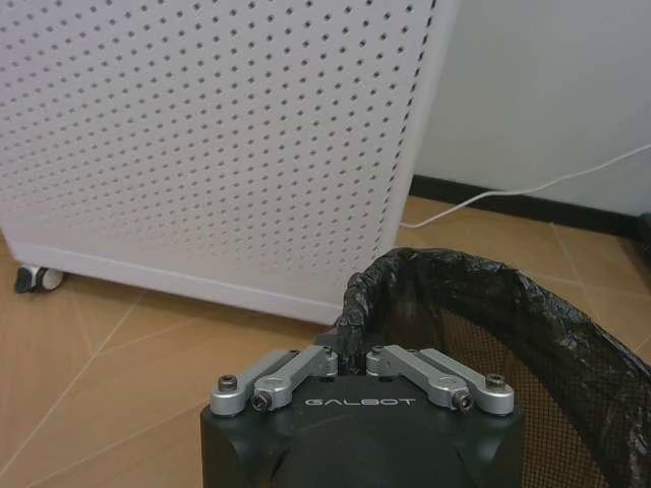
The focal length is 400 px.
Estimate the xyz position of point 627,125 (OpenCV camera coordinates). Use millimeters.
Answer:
(637, -264, 843)

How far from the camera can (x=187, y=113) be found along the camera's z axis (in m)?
0.422

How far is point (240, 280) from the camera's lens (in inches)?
21.88

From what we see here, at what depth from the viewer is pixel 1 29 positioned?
1.315 feet

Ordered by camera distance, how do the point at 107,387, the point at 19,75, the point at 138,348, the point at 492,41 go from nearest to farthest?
the point at 19,75 < the point at 107,387 < the point at 138,348 < the point at 492,41

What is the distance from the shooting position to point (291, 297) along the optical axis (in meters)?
0.559

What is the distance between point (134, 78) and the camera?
0.409 meters

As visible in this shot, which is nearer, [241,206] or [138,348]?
[241,206]

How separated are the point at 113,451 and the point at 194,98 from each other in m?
0.409

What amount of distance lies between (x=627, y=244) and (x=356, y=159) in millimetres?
874

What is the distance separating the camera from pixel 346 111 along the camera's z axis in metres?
0.396

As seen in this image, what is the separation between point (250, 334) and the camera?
2.022 feet

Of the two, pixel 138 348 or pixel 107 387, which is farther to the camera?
pixel 138 348

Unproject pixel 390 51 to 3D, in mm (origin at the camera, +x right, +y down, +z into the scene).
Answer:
(56, -178, 357)

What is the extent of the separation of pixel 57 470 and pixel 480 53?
0.969m

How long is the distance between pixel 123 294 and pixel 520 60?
876 millimetres

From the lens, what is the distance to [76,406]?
496mm
